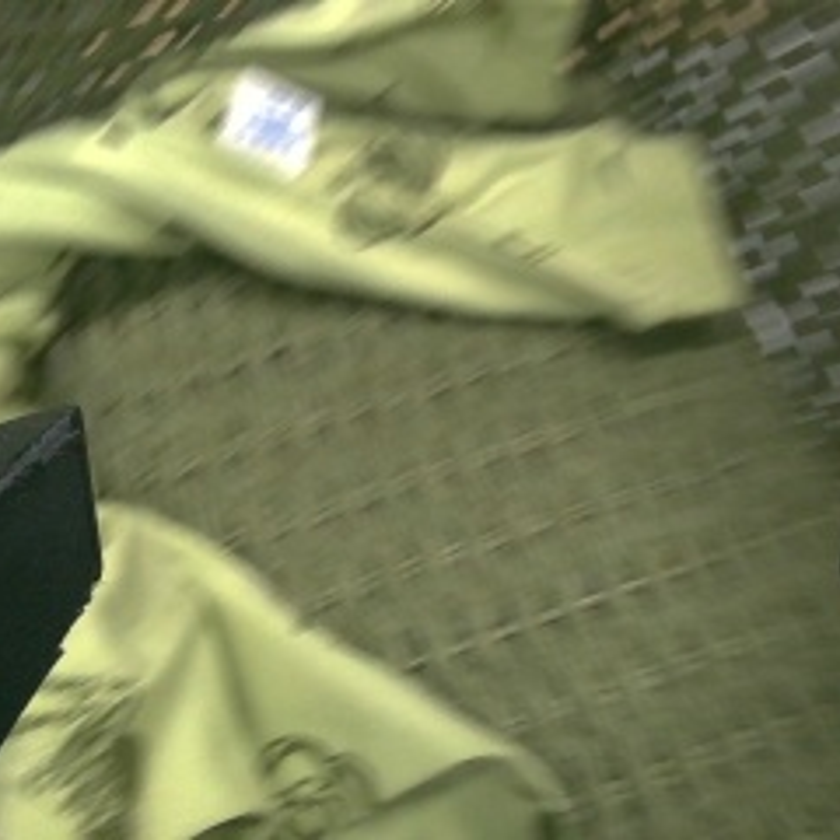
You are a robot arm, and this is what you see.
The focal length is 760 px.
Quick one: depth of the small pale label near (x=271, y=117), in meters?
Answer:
Estimated at 0.240 m.
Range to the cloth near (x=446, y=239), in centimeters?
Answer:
Depth: 24.0 cm.
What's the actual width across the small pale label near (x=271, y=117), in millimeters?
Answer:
Maybe 28 mm.
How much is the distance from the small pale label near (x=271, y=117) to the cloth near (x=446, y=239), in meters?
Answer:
Just about 0.068 m.
